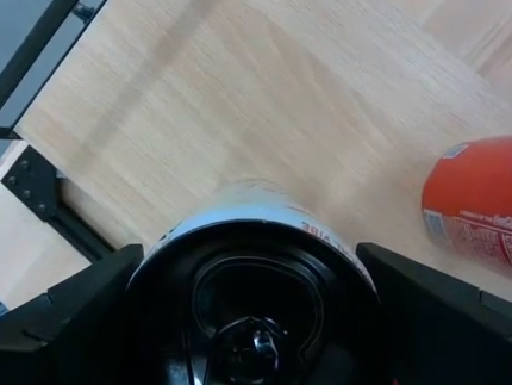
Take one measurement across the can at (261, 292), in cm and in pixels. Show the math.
Real size ≈ 5.2 cm
Edges: (129, 292), (375, 292)
Size in the image = 375 - 129 = 246 px
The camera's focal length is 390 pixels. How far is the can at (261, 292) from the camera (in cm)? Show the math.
Depth = focal length * real size / size in the image = 390 * 5.2 / 246 = 8.2 cm
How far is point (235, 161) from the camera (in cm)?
22.6
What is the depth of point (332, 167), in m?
0.220
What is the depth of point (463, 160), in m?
0.181
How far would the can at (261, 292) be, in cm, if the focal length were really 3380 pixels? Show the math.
Depth = focal length * real size / size in the image = 3380 * 5.2 / 246 = 71.4 cm
